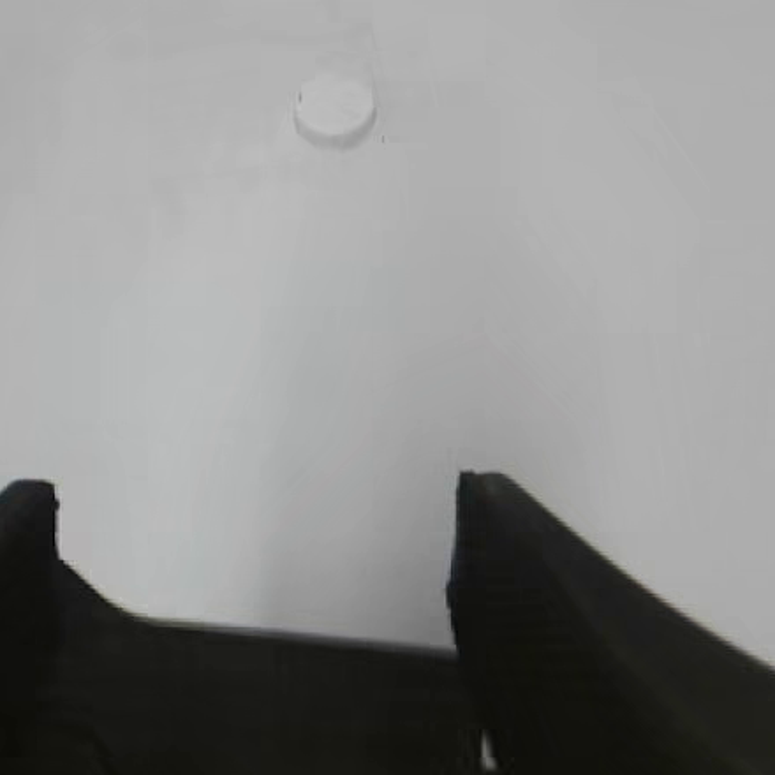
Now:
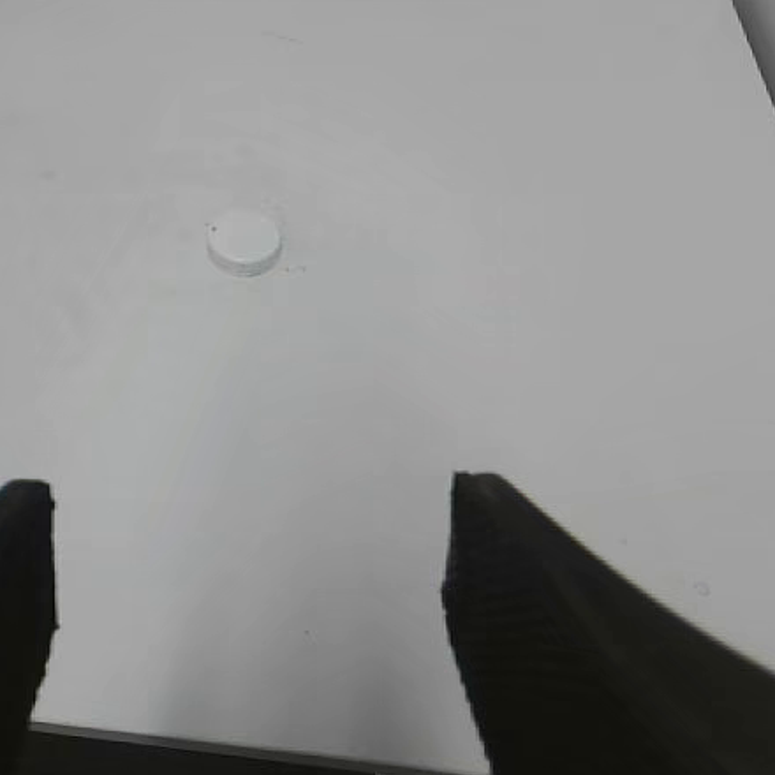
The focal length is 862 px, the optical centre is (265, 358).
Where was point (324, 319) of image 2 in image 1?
[424, 191]
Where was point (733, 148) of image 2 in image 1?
out of view
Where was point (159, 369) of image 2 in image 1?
[251, 256]
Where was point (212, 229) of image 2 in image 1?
[299, 100]
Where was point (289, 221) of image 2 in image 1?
[382, 83]
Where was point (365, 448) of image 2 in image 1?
[472, 329]
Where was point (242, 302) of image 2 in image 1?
[334, 178]
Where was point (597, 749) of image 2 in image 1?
on the gripper
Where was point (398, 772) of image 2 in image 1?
hidden
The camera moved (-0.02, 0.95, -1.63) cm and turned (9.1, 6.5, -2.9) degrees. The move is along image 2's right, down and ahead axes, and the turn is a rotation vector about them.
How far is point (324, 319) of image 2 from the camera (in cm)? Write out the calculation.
Match in image 1: (424, 191)
Lens distortion: small
Corrected for the turn = (424, 191) rotated by (-9.1, -6.5, 2.9) degrees = (327, 337)
Parallax in y = 337 - 319 = 18 px
Pixels from centre = 337 - 358 = -21 px
Depth = (focal length * move down - pixels from centre * move ahead) / parallax = (862 * 0.95 - (-21) * (-1.63)) / 18 = (818.9 - 34.23) / 18 = 784.67 / 18 = 43.6 cm
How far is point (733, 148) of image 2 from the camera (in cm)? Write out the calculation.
Match in image 1: out of view, so can't triangulate
Depth by eye ≈ 52.4 cm
